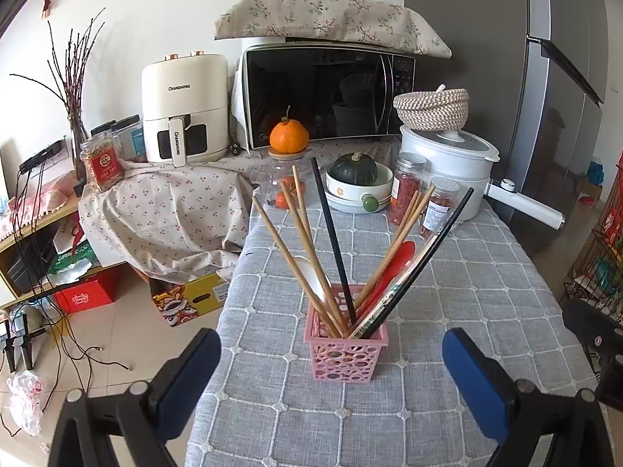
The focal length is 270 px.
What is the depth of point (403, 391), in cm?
27.8
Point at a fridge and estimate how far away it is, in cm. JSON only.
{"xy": [506, 61], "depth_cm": 43.7}
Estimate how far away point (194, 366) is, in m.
0.08
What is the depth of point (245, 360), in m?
0.31
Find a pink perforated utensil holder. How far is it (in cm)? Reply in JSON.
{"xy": [347, 361], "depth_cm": 25.7}
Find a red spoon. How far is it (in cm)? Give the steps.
Position in the image: (384, 281)
Edge pixels: (368, 308), (413, 241)
Size in the image = √((413 - 368)² + (308 - 241)²) = 81 px
Real size ≈ 8.1 cm
Depth = focal length · real size / size in the image = 270 · 8.1 / 81 = 27.0 cm
